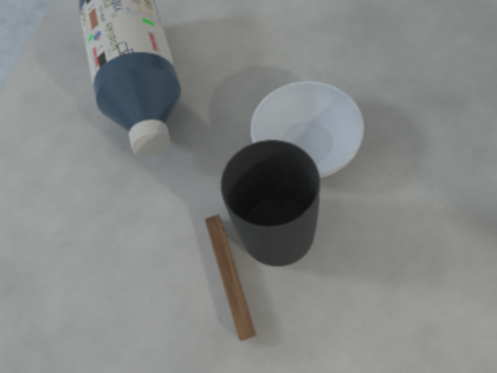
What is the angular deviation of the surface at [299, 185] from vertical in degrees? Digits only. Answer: 2
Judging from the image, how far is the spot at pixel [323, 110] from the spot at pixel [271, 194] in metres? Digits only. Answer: 0.089
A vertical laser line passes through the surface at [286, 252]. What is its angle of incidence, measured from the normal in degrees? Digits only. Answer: 87
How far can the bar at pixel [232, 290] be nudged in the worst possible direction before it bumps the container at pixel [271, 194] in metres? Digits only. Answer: 0.010
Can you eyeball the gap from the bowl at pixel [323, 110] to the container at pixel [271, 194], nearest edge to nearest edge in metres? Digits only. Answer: 0.007
